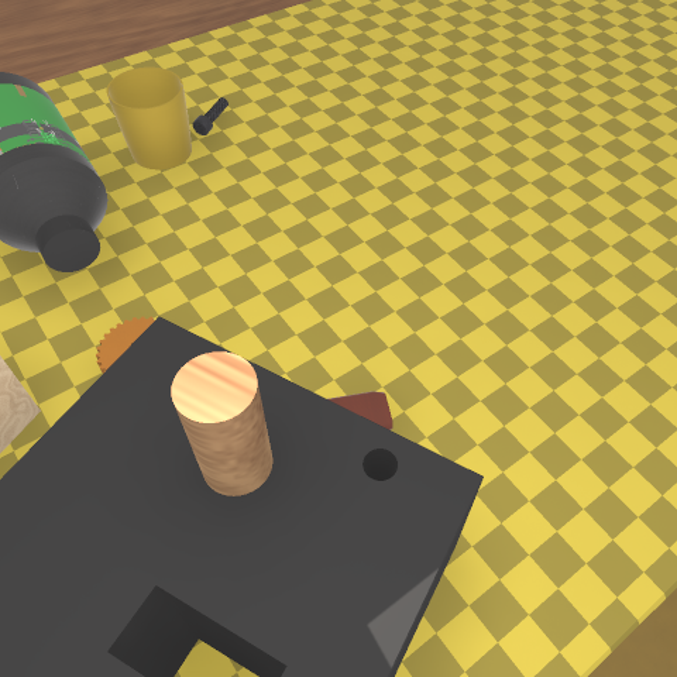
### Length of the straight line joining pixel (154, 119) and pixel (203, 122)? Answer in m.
Approximately 0.055 m

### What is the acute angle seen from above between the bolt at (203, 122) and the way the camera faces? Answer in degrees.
Approximately 23 deg

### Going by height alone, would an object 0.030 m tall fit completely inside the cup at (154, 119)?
Yes

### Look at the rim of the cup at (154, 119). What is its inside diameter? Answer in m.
Approximately 0.046 m

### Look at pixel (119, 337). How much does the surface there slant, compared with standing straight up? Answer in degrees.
Approximately 90 deg

